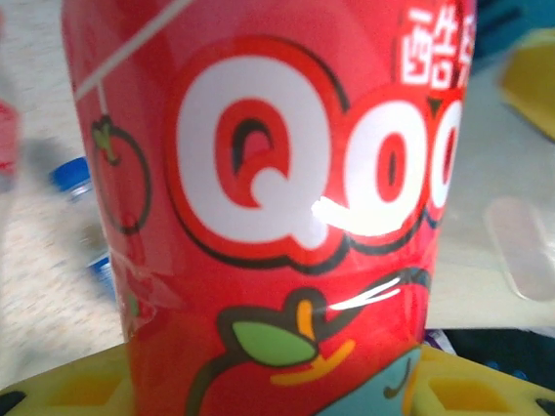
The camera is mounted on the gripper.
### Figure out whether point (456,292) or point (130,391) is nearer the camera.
Point (130,391).

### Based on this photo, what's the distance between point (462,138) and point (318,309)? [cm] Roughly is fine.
29 centimeters.

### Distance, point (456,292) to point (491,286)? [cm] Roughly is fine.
3 centimeters.

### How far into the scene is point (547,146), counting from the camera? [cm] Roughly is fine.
25 centimeters.

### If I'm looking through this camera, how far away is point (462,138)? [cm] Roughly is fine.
29 centimeters.

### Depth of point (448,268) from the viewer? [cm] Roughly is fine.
31 centimeters.

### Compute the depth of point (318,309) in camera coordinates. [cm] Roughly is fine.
5 centimeters.

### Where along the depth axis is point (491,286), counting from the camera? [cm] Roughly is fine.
30 centimeters.

